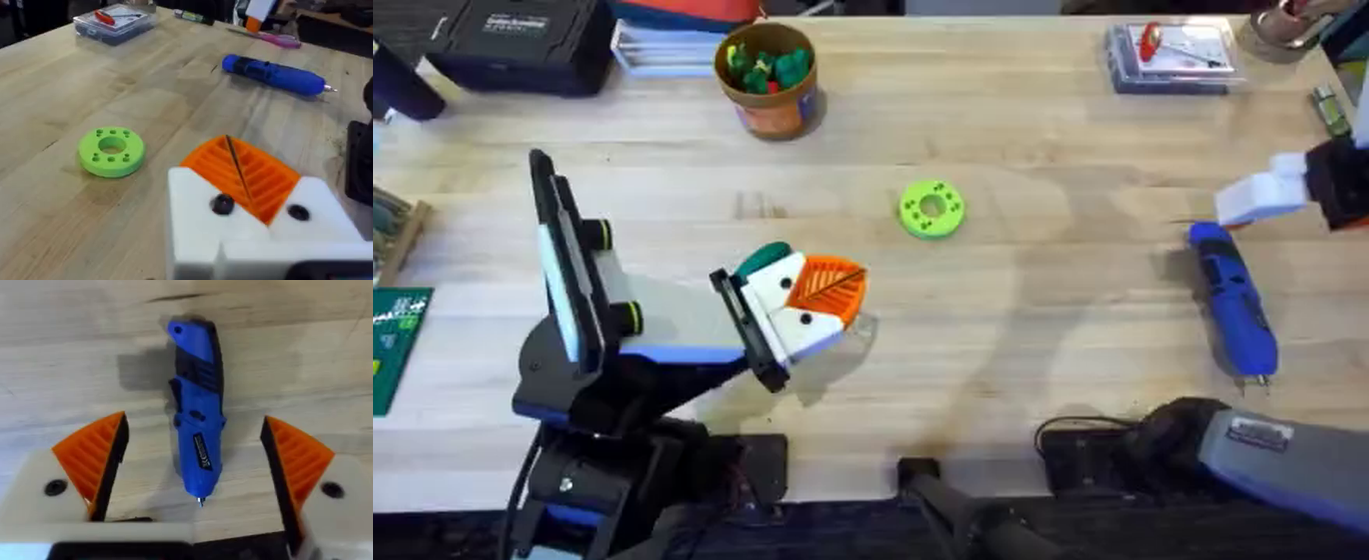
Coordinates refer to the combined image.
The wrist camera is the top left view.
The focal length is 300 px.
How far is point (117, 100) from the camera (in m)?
0.537
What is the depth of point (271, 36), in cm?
84.5
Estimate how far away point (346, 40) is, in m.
1.543
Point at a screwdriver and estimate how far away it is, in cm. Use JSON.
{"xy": [271, 72], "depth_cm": 60.2}
